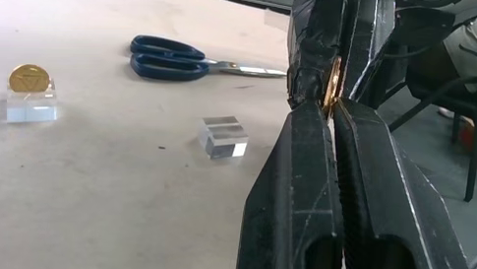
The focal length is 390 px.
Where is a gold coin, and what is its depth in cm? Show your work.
Position in the image: (28, 78)
Edges: (29, 64), (29, 92)
Size in pixels = 92 - 64 = 28 px
Actual size ≈ 1.9 cm
Depth = focal length · actual size / size in pixels = 390 · 1.9 / 28 = 26.5 cm
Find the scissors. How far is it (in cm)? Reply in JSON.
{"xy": [158, 58], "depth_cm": 37.7}
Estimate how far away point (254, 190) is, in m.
0.069
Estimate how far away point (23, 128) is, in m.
0.254
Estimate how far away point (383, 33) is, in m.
0.121
